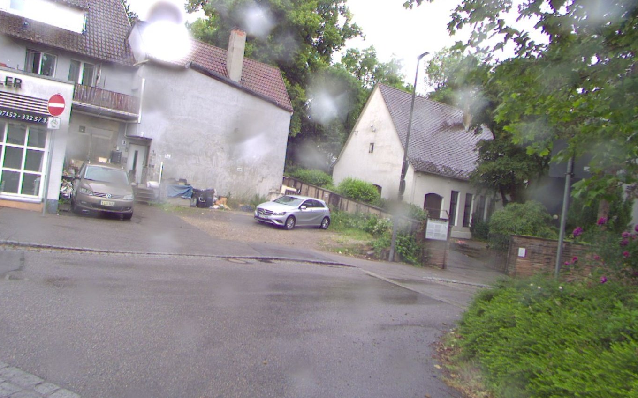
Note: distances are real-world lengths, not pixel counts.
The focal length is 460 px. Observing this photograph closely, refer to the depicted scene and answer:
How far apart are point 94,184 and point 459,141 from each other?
94.2 feet

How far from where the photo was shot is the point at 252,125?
27.4 meters

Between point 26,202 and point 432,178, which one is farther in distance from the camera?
point 432,178

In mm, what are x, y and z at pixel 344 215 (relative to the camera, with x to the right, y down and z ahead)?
(1250, 817, 23754)

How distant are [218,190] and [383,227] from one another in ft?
34.6

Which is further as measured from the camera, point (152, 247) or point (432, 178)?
point (432, 178)

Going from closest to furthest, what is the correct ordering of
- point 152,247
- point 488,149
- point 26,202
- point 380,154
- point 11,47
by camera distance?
point 152,247 → point 26,202 → point 11,47 → point 488,149 → point 380,154

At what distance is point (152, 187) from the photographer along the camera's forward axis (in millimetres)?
23588

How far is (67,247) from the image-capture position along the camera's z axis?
28.7ft

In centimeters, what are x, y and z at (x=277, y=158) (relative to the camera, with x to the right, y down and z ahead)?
(-259, -240, 2842)

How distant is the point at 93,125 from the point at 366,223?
15.0m

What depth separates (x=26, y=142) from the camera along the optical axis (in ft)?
40.9

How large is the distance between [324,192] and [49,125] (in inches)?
684

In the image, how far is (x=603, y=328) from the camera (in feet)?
13.8

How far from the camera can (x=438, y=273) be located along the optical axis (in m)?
17.7

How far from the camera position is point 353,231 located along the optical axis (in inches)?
842

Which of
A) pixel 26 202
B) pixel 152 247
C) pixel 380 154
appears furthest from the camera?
pixel 380 154

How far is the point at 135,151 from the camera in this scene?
82.3 ft

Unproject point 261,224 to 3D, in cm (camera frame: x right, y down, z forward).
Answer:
(-259, 108, 2057)

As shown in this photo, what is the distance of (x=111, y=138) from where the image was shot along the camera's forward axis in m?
24.0

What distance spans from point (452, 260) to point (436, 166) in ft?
35.5

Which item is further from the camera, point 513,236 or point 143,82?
point 143,82

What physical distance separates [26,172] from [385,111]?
25491 mm
